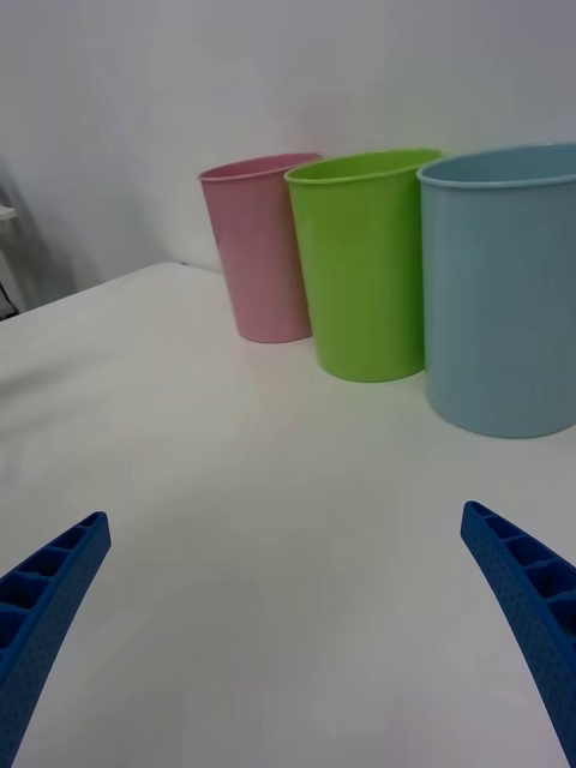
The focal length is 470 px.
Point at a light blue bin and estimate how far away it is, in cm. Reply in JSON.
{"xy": [498, 252], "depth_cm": 34.4}
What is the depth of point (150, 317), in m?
0.831
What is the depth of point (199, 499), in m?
0.422
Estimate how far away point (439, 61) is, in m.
0.467
